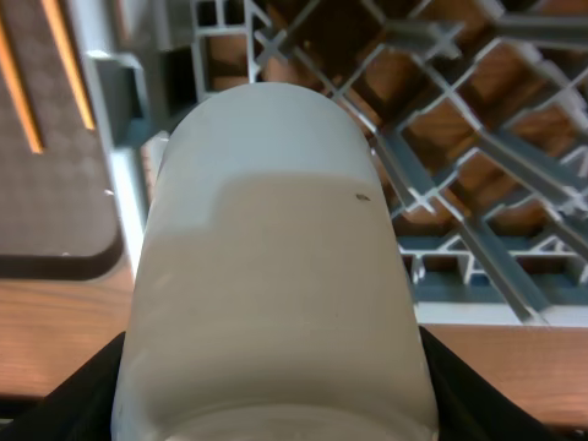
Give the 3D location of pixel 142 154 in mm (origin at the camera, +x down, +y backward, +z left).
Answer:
(-25, -145, 57)

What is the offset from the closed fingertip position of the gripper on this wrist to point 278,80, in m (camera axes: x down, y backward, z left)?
(-0.110, -0.120, 0.001)

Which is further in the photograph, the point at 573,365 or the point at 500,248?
the point at 573,365

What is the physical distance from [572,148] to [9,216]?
1.140 ft

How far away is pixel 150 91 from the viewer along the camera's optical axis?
0.151m

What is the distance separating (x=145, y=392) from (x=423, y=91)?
20.4cm

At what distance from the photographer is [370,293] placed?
0.234 feet

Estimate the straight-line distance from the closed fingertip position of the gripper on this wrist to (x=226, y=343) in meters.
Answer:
0.037

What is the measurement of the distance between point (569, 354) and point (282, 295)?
0.314 m

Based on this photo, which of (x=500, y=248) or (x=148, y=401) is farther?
(x=500, y=248)

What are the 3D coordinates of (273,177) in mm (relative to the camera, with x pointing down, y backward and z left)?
(-9, -78, 4)

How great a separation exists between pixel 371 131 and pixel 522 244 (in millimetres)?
120

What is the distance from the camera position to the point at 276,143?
84 millimetres

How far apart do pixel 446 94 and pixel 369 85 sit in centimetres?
4.0

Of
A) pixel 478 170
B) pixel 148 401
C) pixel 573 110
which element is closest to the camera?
pixel 148 401

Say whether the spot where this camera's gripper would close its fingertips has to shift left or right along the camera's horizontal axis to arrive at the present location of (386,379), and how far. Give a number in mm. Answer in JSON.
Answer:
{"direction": "right", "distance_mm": 22}

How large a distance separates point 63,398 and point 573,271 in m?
0.297

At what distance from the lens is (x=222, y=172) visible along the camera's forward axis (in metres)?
0.080

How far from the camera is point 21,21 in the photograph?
203 millimetres

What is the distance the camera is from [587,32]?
0.136 meters

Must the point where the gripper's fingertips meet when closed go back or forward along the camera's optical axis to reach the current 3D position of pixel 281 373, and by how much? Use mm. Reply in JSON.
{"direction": "back", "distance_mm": 35}

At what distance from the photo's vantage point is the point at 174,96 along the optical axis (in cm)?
18.4

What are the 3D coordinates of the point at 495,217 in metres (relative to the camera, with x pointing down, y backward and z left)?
(-0.002, -0.250, -0.122)

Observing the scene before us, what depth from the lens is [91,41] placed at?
4.68 inches

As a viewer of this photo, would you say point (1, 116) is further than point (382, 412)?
Yes

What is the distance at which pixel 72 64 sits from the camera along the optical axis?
0.210 meters

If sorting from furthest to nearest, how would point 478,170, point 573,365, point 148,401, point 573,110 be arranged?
point 573,365 → point 478,170 → point 573,110 → point 148,401
